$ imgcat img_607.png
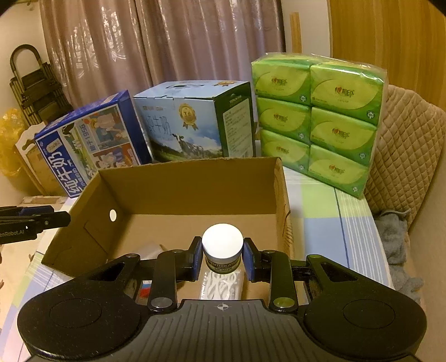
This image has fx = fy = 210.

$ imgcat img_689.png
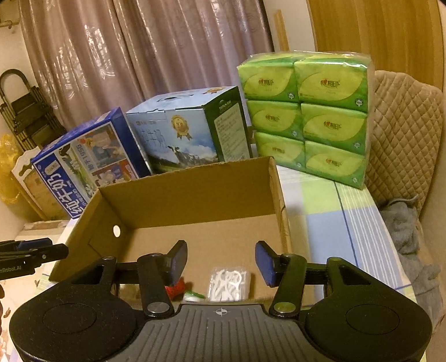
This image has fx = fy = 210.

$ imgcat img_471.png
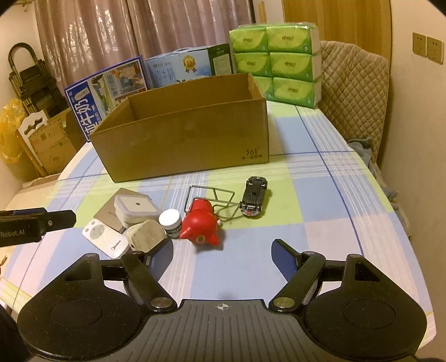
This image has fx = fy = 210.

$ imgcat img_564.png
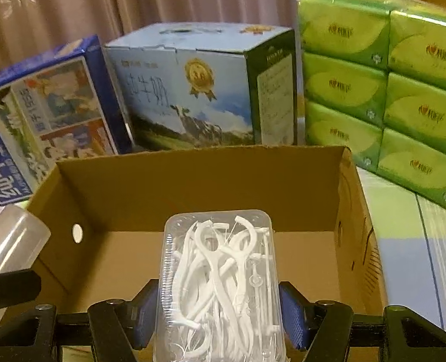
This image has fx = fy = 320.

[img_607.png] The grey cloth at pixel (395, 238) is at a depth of 497 mm.
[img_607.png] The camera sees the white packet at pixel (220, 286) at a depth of 276 mm.
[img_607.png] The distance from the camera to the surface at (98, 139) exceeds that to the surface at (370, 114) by 161 mm.
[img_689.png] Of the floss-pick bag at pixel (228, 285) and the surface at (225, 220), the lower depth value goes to the floss-pick bag at pixel (228, 285).
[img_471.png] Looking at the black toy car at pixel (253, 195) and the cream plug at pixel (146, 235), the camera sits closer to the cream plug.
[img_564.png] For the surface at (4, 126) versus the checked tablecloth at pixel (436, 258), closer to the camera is the checked tablecloth at pixel (436, 258).
